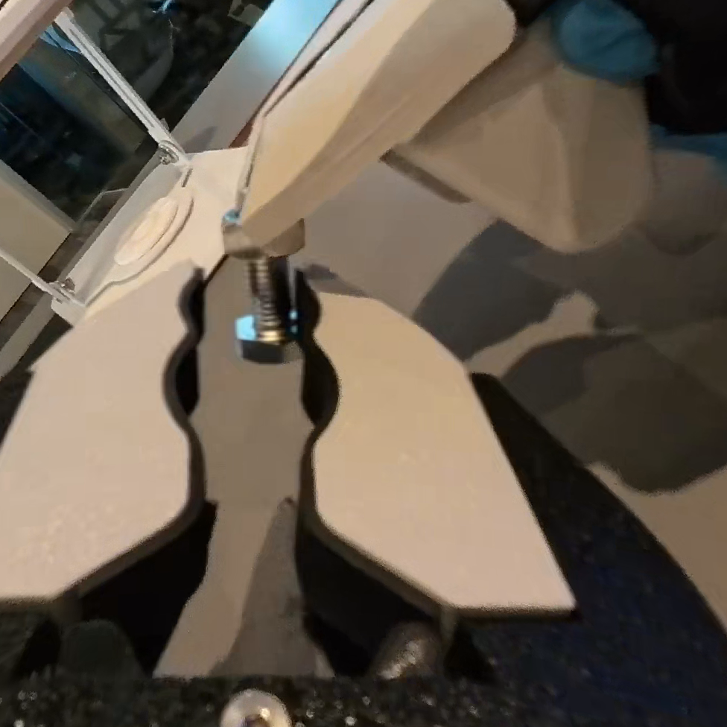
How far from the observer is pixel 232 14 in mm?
3160

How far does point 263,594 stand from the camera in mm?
188

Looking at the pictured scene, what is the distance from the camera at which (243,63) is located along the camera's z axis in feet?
1.756

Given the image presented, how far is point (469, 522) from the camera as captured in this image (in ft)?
0.253

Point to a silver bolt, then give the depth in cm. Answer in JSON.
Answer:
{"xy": [266, 340], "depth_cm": 12.3}

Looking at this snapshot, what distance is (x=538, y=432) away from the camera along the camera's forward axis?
9.2cm

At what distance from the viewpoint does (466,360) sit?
196mm

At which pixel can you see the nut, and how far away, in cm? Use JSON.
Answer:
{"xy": [262, 236], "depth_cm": 10.8}

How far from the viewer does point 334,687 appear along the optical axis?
0.055 m

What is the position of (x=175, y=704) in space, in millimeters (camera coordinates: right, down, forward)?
(-17, 29, 52)

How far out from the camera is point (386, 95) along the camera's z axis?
9.2 cm
